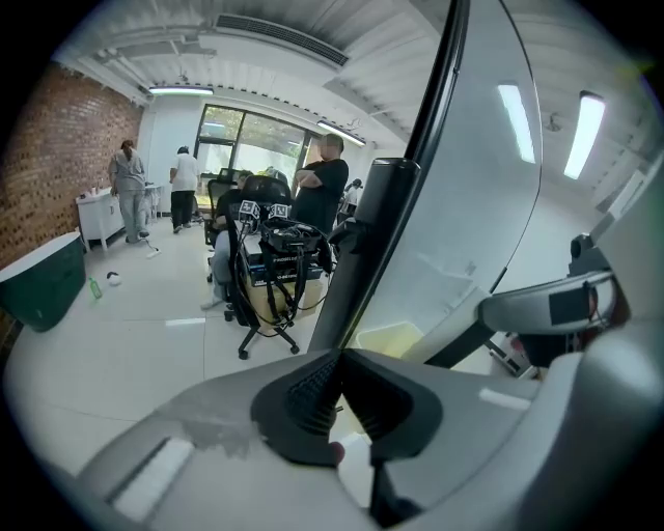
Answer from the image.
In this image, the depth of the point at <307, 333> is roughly 126.9 cm.
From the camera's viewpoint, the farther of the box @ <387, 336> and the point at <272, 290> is the point at <272, 290>.
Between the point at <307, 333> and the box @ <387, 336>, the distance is 119.9 cm.
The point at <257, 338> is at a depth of 107.5 cm.
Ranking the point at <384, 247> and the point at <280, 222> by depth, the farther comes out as the point at <280, 222>.
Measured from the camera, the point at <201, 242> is 201.3 cm away.
